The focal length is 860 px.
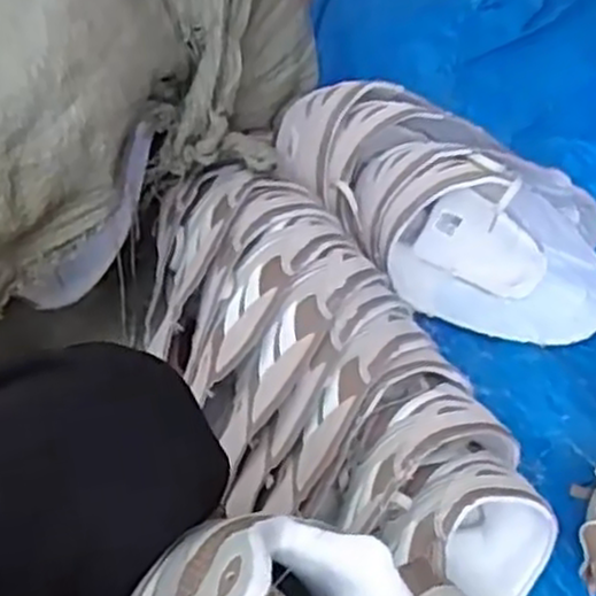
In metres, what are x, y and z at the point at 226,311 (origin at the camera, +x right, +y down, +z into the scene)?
(-0.059, 0.012, 0.724)

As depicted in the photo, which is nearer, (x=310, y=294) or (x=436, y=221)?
(x=310, y=294)

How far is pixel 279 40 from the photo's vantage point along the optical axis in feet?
2.769

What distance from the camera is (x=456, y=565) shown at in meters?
0.716

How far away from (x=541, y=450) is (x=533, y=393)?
6.3 cm

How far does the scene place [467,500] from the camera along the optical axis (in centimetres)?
60.8

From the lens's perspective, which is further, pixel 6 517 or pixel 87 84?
pixel 87 84

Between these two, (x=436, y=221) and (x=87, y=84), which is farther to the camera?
(x=436, y=221)

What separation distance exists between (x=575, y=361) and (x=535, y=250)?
4.74 inches

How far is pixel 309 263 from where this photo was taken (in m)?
0.720

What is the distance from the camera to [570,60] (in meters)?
1.161

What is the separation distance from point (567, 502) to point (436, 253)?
0.287 meters

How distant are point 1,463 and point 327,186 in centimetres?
58.0

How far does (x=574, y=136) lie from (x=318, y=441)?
0.594 m

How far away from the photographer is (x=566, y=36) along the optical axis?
1.204m

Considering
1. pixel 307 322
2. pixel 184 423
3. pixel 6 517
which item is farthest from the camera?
pixel 307 322

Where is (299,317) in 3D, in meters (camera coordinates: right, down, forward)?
(0.001, 0.017, 0.707)

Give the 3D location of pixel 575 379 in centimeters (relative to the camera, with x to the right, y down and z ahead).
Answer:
(28.1, 8.2, 84.9)

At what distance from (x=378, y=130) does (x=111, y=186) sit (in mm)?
294

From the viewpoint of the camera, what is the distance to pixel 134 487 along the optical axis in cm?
33.7

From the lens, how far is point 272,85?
2.815 feet

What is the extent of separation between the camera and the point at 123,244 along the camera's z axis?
783 millimetres

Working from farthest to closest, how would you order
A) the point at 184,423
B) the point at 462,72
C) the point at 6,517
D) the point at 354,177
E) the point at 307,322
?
the point at 462,72
the point at 354,177
the point at 307,322
the point at 184,423
the point at 6,517
